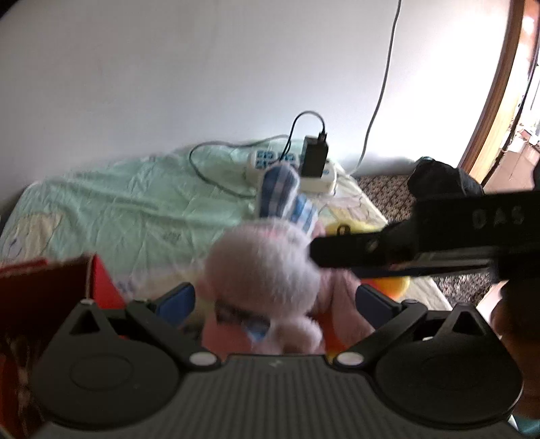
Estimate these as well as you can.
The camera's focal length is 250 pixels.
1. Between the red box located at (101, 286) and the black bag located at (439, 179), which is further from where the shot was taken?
The black bag sits farther back.
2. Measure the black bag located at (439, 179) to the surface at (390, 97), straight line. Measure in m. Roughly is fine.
I'd say 0.29 meters.
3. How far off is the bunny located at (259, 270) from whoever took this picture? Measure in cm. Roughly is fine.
Looks like 13 centimeters.
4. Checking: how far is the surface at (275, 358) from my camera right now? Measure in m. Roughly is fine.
Roughly 0.06 meters from the viewpoint.
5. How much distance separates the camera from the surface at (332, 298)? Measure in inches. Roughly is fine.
Somewhere near 8 inches.
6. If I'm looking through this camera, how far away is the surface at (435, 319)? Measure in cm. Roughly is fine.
8 centimeters, roughly.
